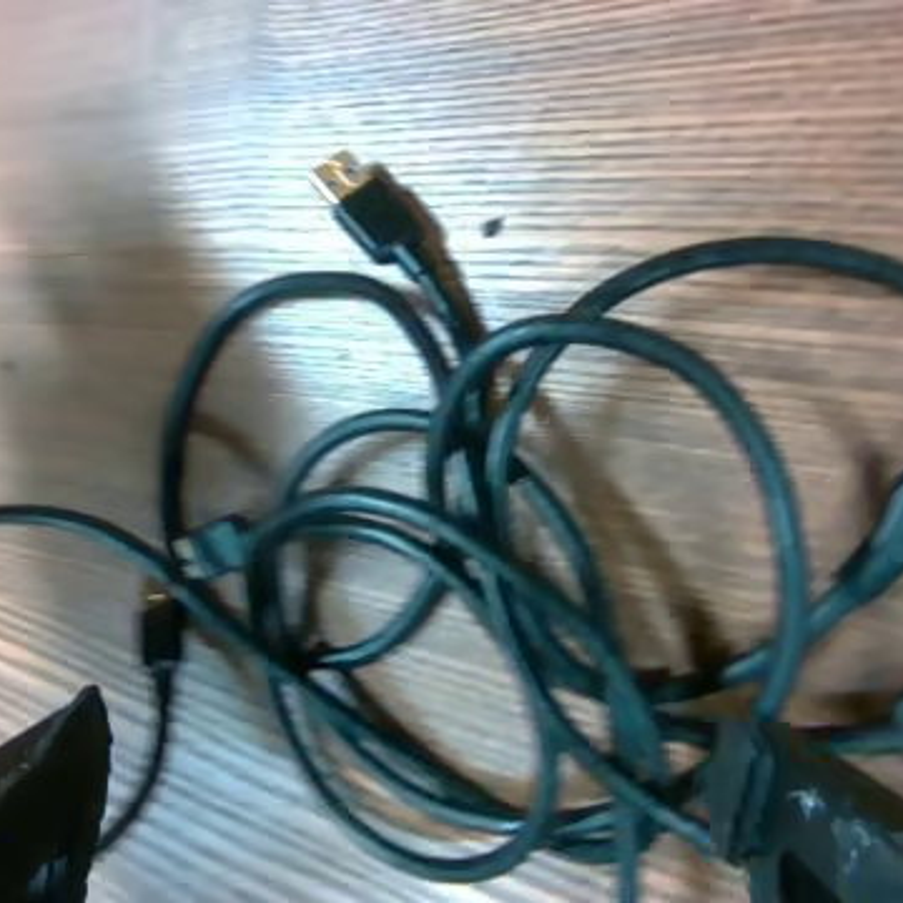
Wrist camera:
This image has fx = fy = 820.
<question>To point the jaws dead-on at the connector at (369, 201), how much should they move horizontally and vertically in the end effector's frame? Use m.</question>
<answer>0.014 m to the left; 0.043 m up</answer>
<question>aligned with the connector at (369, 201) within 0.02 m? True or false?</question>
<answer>false</answer>
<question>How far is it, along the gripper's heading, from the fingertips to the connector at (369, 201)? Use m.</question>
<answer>~0.140 m</answer>
